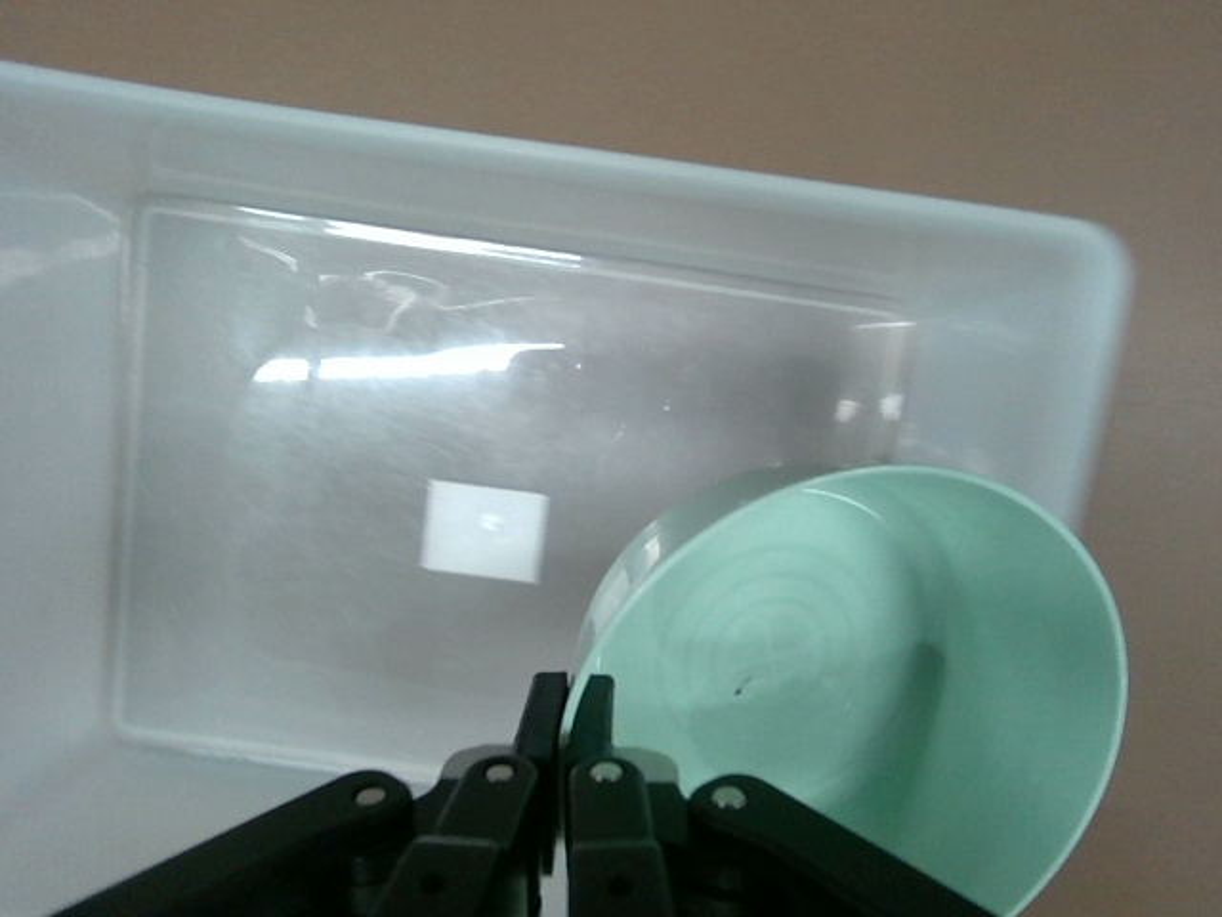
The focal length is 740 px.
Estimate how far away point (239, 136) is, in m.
0.195
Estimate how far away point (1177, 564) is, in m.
0.299
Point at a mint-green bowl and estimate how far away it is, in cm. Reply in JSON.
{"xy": [896, 669], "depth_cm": 19.2}
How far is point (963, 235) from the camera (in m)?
0.195
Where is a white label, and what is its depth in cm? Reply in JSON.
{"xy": [485, 532], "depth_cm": 29.2}
